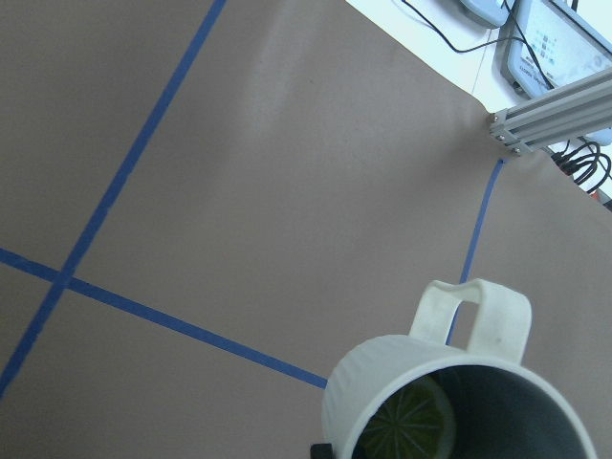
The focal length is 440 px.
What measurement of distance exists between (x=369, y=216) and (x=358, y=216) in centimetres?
1.5

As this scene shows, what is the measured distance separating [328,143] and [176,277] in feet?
0.700

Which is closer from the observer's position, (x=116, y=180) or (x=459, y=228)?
(x=116, y=180)

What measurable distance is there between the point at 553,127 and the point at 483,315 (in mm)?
453

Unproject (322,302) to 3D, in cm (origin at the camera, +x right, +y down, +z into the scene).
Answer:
(1.7, 7.3, 45.8)

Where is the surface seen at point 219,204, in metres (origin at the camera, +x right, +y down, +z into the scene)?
(-0.082, -0.026, 0.421)

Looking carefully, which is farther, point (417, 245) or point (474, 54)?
point (474, 54)

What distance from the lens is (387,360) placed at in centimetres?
18.5

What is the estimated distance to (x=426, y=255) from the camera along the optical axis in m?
0.527

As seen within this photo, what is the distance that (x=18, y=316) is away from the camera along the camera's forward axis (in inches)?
13.39

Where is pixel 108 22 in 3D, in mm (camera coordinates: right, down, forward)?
(-175, -186, 393)

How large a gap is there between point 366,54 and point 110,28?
0.902 ft

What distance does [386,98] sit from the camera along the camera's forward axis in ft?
1.722

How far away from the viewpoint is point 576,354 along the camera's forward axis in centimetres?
63.2

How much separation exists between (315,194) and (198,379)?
21.3 centimetres

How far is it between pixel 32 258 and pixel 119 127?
130 millimetres

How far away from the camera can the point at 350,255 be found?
1.574 feet

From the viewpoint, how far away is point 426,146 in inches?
21.40

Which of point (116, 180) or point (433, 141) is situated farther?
point (433, 141)

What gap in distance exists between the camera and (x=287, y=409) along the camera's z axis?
0.429 meters

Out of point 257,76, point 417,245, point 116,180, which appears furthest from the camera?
point 417,245

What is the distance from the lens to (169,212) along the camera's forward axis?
0.399 metres

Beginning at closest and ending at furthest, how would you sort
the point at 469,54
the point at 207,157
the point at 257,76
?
the point at 207,157 → the point at 257,76 → the point at 469,54
